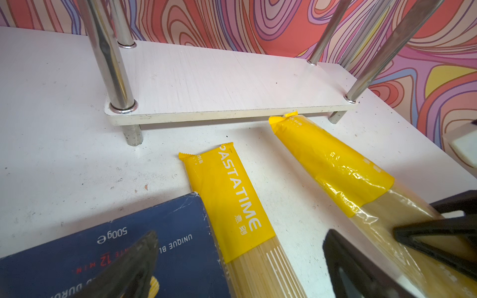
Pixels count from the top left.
The side of the gripper that the Barilla rigatoni box located at 168,232 is on is the left.
Only counting the approach direction, the Barilla rigatoni box located at 168,232 is forward of the fingertip plane by 0.032 m.
